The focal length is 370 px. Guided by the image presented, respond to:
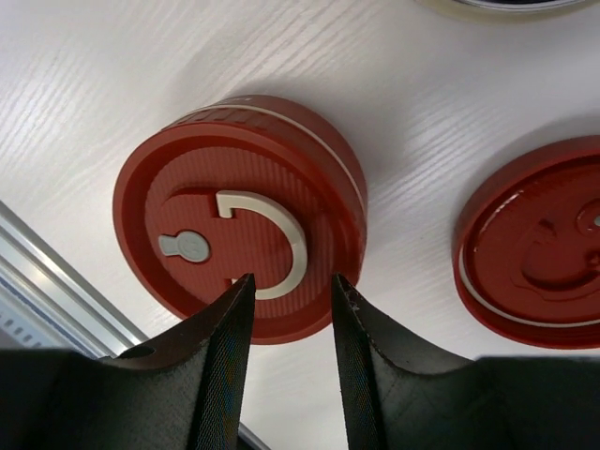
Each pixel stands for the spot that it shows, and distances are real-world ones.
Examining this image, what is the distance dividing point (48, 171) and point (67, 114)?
0.048 metres

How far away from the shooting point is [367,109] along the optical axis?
7.03 inches

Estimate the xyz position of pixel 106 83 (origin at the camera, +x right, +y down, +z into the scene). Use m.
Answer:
(-0.108, -0.080, 0.202)

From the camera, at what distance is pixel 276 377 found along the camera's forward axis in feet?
0.984

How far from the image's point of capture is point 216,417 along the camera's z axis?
0.248 ft

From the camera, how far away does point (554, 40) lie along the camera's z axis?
0.149 m

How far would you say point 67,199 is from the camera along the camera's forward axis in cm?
25.2

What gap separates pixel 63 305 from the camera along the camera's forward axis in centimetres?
31.2

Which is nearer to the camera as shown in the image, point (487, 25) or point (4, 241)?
point (487, 25)

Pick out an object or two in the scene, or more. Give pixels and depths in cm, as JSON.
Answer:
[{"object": "red lid", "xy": [238, 216], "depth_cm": 15.2}]

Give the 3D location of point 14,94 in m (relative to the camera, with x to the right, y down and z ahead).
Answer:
(-0.171, -0.080, 0.218)

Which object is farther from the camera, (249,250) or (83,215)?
(83,215)

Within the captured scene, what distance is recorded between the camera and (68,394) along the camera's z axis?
33 millimetres

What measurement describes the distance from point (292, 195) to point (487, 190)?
99 millimetres

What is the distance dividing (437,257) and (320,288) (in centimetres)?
8.4

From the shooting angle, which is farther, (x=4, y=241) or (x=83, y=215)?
(x=4, y=241)

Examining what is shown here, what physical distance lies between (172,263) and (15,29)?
0.157 metres

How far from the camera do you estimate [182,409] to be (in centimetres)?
5.6
